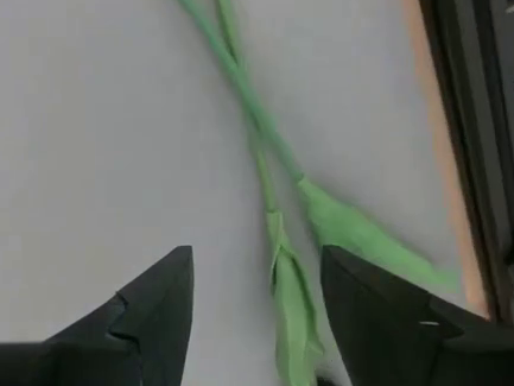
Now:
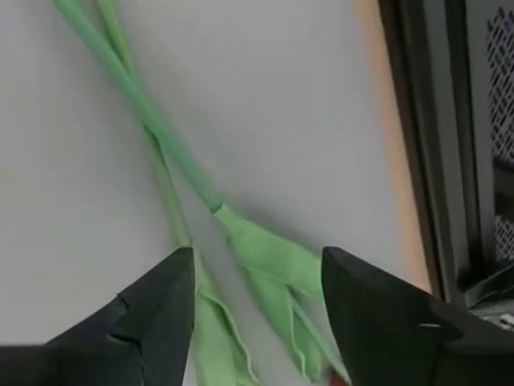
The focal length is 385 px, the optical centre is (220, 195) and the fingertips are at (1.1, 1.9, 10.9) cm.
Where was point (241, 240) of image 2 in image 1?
[314, 209]
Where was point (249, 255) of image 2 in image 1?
[320, 222]
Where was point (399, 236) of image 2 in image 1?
[446, 214]
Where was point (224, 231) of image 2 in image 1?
[303, 198]
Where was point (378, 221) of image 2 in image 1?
[428, 198]
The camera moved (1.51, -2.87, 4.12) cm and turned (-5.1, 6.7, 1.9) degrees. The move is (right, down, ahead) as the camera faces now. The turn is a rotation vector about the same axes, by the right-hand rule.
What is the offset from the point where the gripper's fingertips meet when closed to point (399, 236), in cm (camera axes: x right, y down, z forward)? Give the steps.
Same point in image 1: (446, 214)
Lens distortion: small
Without the rotation = (446, 214) rotated by (5.1, -6.7, -1.9) degrees = (389, 173)
Parallax in y = 173 − 236 = -63 px
Pixels from centre = 173 − 195 = -22 px
Depth = (focal length × move down − pixels from centre × move ahead) / parallax = (385 × (-2.87) − (-22) × 4.12) / (-63) = (-1104.95 − (-90.64)) / (-63) = -1014.31 / (-63) = 16.1 cm
Right of the camera = (x − centre x) × depth / focal length = (399 − 220) × 16.1 / 385 = 7.5 cm
Down from the camera = (y − centre y) × depth / focal length = (236 − 195) × 16.1 / 385 = 1.7 cm
From the fingertips = (right, down, depth) − fingertips = (7.5, 1.7, 16.1) − (1.1, 1.9, 10.9) = (6.4, -0.2, 5.2) cm
Between the fingers? no
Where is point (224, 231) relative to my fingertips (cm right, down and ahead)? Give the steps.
Same point in image 1: (303, 198)
Lens distortion: small
Without the rotation = (303, 198) rotated by (5.1, -6.7, -1.9) degrees = (257, 162)
Parallax in y = 162 − 231 = -69 px
Pixels from centre = 162 − 195 = -33 px
Depth = (focal length × move down − pixels from centre × move ahead) / parallax = (385 × (-2.87) − (-33) × 4.12) / (-69) = (-1104.95 − (-135.96)) / (-69) = -968.99 / (-69) = 14.0 cm
Right of the camera = (x − centre x) × depth / focal length = (224 − 220) × 14.0 / 385 = 0.1 cm
Down from the camera = (y − centre y) × depth / focal length = (231 − 195) × 14.0 / 385 = 1.3 cm
From the fingertips = (right, down, depth) − fingertips = (0.1, 1.3, 14.0) − (1.1, 1.9, 10.9) = (-1.0, -0.6, 3.1) cm
Between the fingers? no
